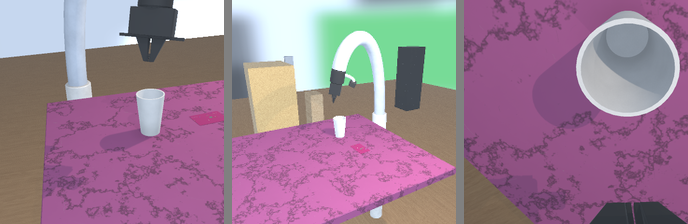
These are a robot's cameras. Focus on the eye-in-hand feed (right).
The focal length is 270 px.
whats the distance gripper tips -> the cup
Tell me briefly.
Distance is 6.3 in.
